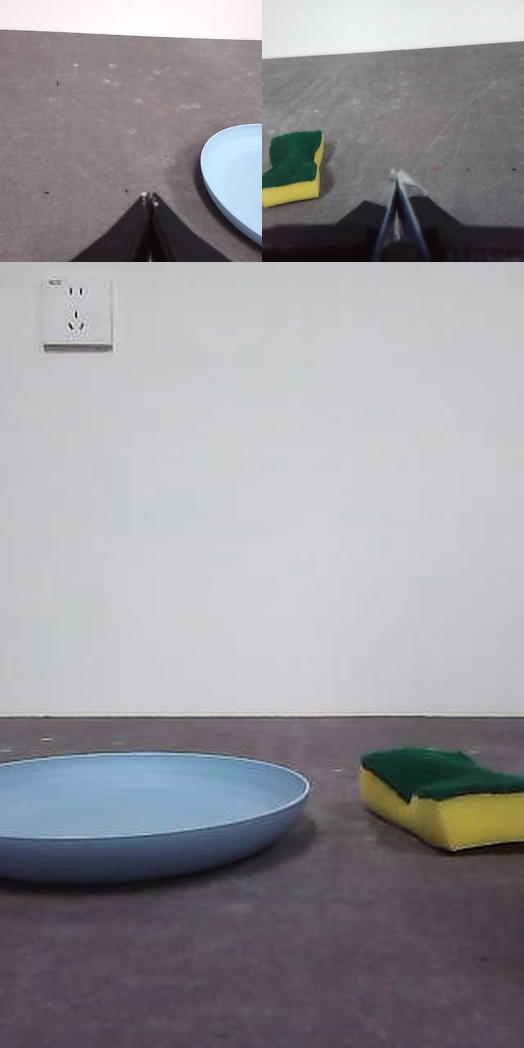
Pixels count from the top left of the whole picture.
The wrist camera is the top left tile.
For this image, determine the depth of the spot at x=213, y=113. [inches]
18.2
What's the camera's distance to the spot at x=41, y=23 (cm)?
72.6
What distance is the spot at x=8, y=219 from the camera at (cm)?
27.2
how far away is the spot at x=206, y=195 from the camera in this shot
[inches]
12.3
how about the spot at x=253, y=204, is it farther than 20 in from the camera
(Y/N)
N
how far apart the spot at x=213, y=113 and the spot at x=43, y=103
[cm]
23.9
